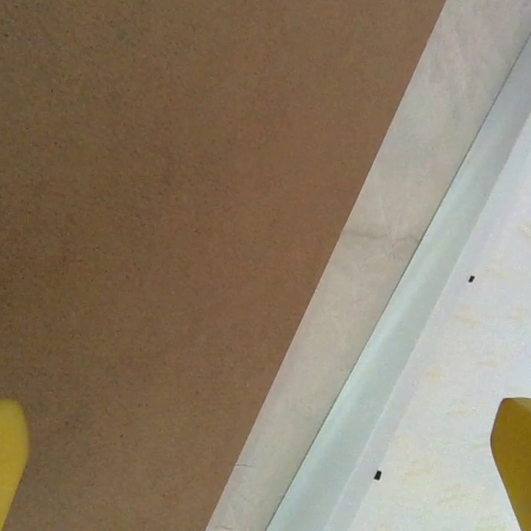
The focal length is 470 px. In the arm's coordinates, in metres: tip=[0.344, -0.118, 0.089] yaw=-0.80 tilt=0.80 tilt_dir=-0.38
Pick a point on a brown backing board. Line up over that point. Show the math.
Brown backing board: pixel (128, 147)
Going straight down, the gripper lands at: (104, 338)
Gap right in the image ≈ 0.010 m
Gap up in the image ≈ 0.057 m
Image right, in the arm's axes = (cos(yaw), sin(yaw)) = (cos(-0.80), sin(-0.80)) = (0.697, -0.717)
Image up, in the arm's axes = (-sin(yaw), cos(yaw)) = (0.717, 0.697)
Move = gap right × image right + gap up × image up = 0.010 × (0.697, -0.717) + 0.057 × (0.717, 0.697) = (0.048, 0.033) m
New position = tip + move = (0.344, -0.118) + (0.048, 0.033) = (0.392, -0.085) m
Length of the move = √(0.048² + 0.033²) = 0.058 m
Already lined up (within 0.02 m)? 0.058 ≥ 0.02, so no
